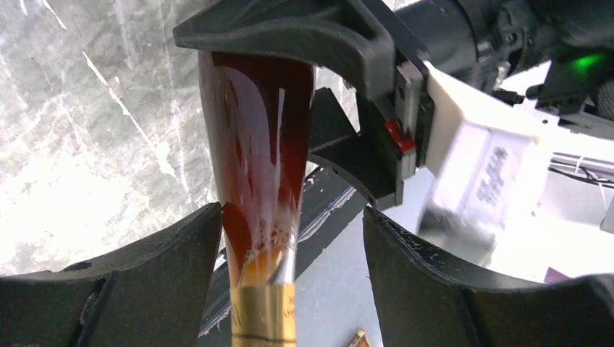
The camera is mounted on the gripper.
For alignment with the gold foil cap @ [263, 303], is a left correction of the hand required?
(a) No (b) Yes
b
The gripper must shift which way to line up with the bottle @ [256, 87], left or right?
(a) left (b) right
a
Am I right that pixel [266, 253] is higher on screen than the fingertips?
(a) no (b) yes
a
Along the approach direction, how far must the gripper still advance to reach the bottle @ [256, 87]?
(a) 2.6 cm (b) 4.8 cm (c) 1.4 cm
b
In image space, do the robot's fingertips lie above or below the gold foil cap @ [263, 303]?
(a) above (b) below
a
